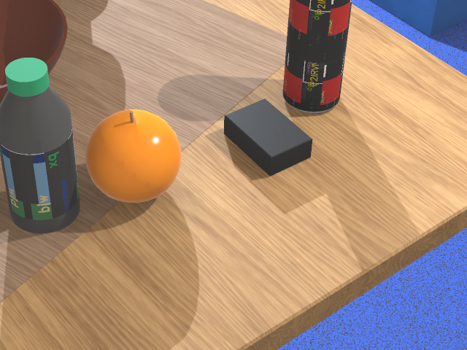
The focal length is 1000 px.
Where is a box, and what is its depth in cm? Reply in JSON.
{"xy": [268, 136], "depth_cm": 85.2}
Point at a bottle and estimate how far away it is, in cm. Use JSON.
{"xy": [37, 150], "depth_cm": 73.3}
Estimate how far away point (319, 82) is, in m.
0.89
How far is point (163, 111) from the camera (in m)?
0.91
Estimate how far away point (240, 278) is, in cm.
76.1
